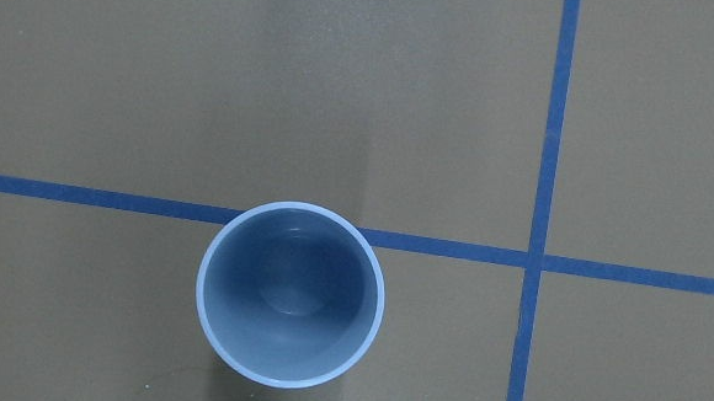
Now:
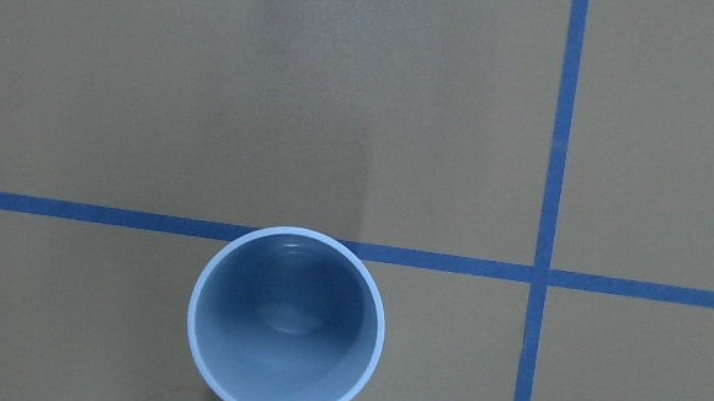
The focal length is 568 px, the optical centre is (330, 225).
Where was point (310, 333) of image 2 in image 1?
[312, 315]
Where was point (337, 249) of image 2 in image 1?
[340, 223]
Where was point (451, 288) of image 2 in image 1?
[448, 272]
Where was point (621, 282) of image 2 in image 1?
[612, 267]
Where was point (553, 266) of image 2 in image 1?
[547, 252]
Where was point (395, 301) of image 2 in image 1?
[394, 285]
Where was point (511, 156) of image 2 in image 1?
[506, 145]
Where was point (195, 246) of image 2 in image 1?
[201, 230]
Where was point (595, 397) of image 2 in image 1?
[588, 380]
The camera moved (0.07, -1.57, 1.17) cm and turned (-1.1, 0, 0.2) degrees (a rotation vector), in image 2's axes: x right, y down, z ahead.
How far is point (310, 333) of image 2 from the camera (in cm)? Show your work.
Same point in image 1: (312, 315)
Lens distortion: small
Without the rotation = (312, 315) rotated by (1.1, 0, -0.2) degrees = (312, 304)
Shift in y = 304 - 333 = -29 px
Pixels from centre = 304 - 225 = 79 px
Depth = (focal length * move down - pixels from centre * move ahead) / shift = (568 * (-1.57) - 79 * 1.17) / (-29) = (-891.76 - 92.43) / (-29) = -984.19 / (-29) = 33.9 cm
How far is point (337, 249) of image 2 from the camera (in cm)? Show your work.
Same point in image 1: (340, 223)
Lens distortion: small
Without the rotation = (340, 223) rotated by (1.1, 0, -0.2) degrees = (340, 212)
Shift in y = 212 - 249 = -37 px
Pixels from centre = 212 - 225 = -13 px
Depth = (focal length * move down - pixels from centre * move ahead) / shift = (568 * (-1.57) - (-13) * 1.17) / (-37) = (-891.76 - (-15.21)) / (-37) = -876.55 / (-37) = 23.7 cm
